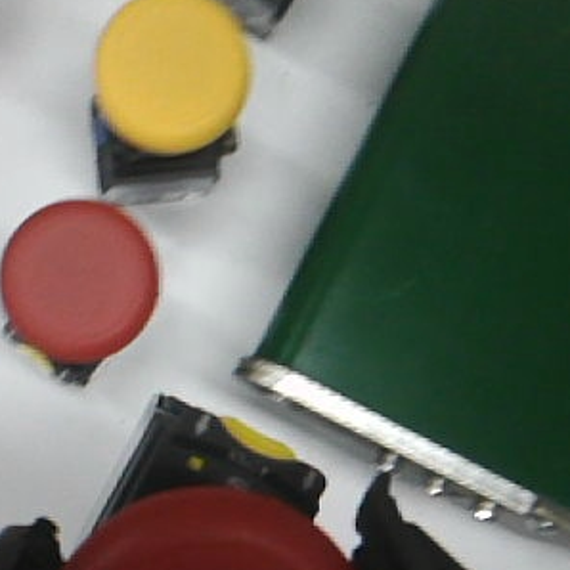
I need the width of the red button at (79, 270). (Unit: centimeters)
Somewhere near 3.7 centimeters.
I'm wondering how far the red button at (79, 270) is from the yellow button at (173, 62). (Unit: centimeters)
I get 5.6 centimeters.
